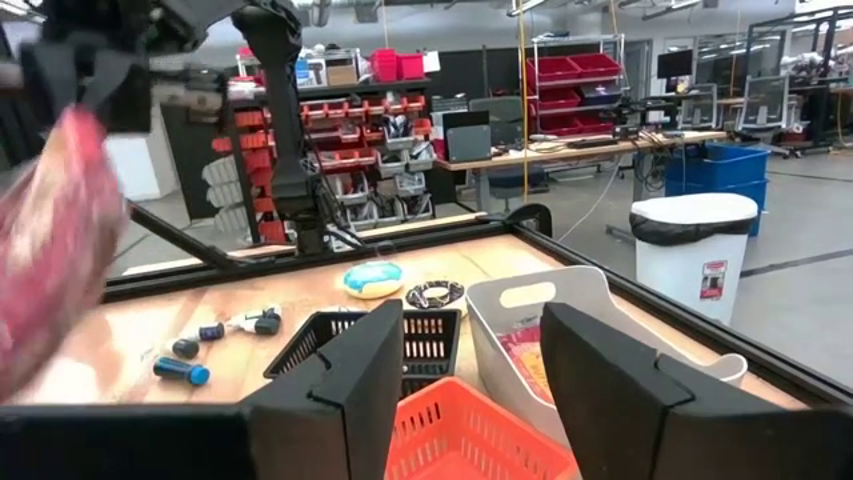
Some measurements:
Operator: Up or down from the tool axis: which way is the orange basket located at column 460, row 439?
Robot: Down.
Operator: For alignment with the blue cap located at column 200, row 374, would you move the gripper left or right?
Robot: Left.
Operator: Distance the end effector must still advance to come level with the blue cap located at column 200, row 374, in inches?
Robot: About 9.8 inches.
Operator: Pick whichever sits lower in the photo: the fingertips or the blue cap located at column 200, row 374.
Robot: The blue cap located at column 200, row 374.
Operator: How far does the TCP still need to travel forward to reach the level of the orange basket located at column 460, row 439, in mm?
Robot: About 135 millimetres.
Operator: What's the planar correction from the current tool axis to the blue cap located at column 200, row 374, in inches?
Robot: 9.2 inches left; 8.2 inches down.
